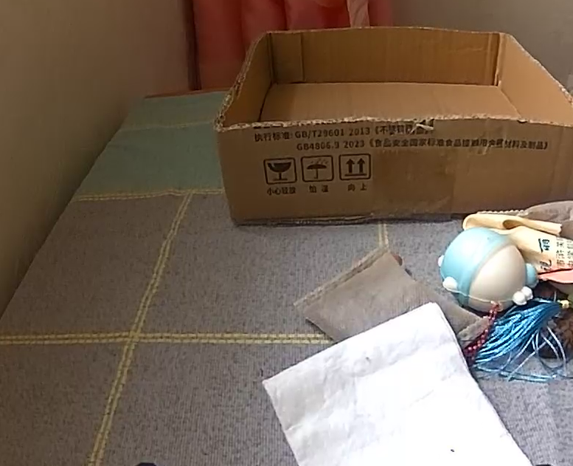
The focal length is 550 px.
The depth of the round blue-and-white toy at 481,274 is two hundred eighty-one millimetres.
Out of point 23,18 and the grey checked cloth at 57,375, the one further from the camera is point 23,18.
The depth gap between the blue tassel at 523,345 and the farther open cardboard box at 404,168 is eighty-eight millimetres.
The camera's distance to the grey sachet at 360,296 comes out to two hundred ninety-five millimetres.
In this photo, of the flat white cloth at 397,432 and point 543,214, the more distant one is point 543,214.
From where the picture was taken, point 255,167 is about three hundred sixty millimetres away.
The distance of the flat white cloth at 397,432 from the grey sachet at 360,296 is about eighty-three millimetres.
